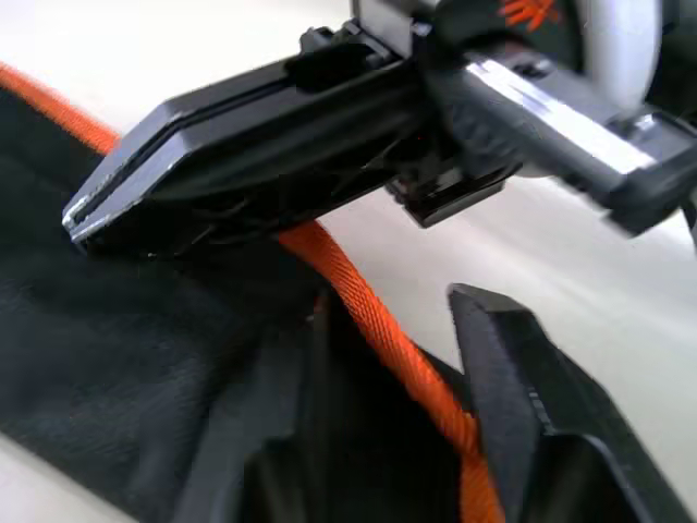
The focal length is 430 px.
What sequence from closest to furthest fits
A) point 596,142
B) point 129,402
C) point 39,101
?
point 596,142, point 129,402, point 39,101

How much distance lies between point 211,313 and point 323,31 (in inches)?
2.73

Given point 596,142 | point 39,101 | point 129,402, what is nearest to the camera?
point 596,142

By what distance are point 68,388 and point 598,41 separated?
0.124 meters

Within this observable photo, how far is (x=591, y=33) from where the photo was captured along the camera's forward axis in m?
0.083

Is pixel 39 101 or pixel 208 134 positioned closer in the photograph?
pixel 208 134

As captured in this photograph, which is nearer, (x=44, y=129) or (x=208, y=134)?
(x=208, y=134)

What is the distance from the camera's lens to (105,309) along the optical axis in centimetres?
8.9

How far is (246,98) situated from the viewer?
78mm

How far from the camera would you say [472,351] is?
8.2cm

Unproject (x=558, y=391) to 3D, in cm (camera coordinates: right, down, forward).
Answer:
(3.0, 1.9, 6.1)

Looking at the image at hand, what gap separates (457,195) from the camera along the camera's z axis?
0.363ft

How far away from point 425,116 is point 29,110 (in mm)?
98

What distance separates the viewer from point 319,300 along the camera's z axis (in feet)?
0.283

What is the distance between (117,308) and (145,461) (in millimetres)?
31

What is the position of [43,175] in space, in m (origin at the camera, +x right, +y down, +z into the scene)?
(-0.071, -0.020, 0.098)

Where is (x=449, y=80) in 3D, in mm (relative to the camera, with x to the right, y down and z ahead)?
(18, -33, 77)

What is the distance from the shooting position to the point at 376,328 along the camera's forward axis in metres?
0.099

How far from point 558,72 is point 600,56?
0.92 inches

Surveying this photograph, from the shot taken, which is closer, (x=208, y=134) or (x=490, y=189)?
(x=208, y=134)

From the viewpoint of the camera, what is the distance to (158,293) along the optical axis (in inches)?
3.60

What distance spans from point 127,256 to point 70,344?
0.070 ft

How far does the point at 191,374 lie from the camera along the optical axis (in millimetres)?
83
